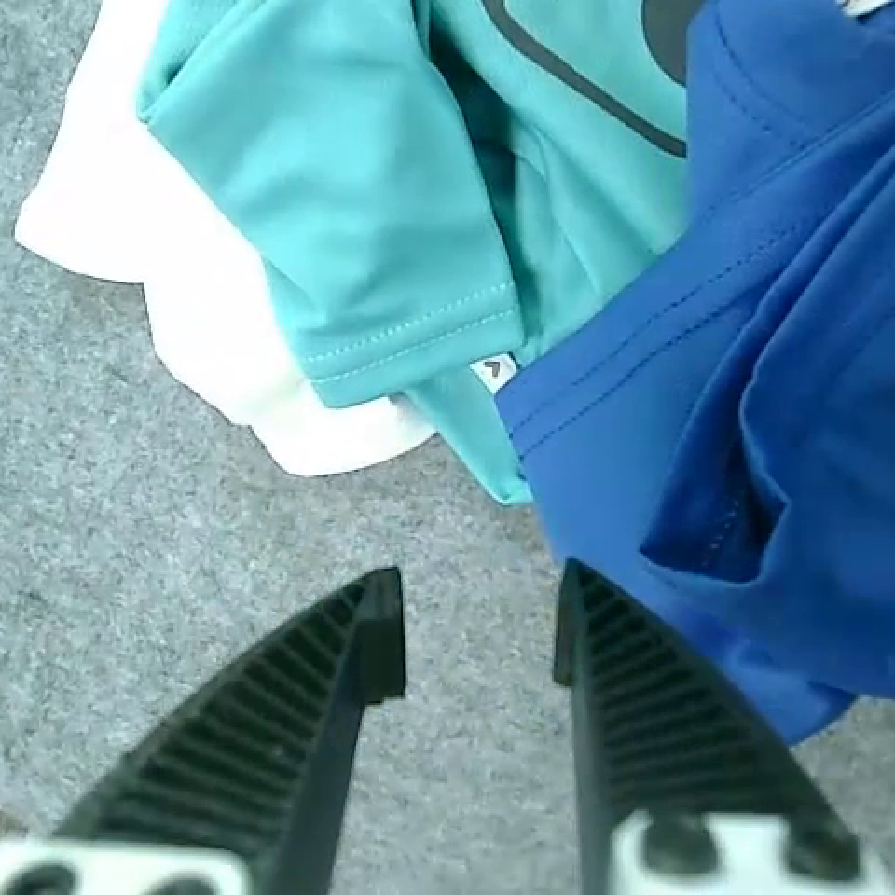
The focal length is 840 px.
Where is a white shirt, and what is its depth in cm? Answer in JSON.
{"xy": [196, 301], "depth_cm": 21.9}
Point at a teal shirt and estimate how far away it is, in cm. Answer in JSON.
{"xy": [401, 168], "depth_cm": 18.9}
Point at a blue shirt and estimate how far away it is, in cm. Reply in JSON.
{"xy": [866, 373], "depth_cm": 16.6}
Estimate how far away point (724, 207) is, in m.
0.175
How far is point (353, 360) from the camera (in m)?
0.216
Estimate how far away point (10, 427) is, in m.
0.276
